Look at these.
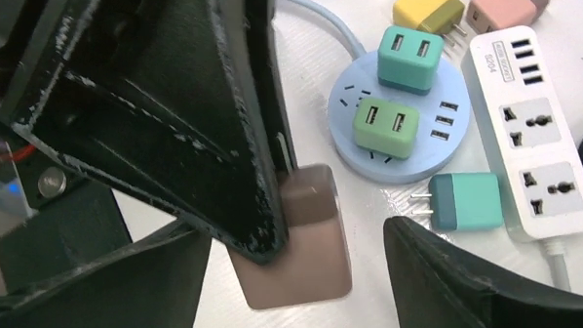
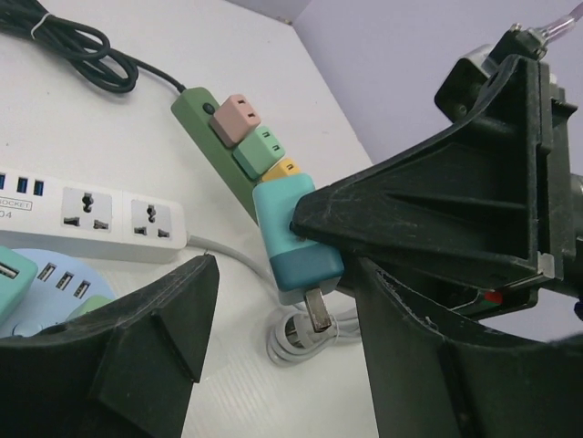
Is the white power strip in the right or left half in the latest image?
Left
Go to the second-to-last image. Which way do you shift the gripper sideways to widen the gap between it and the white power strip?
Left
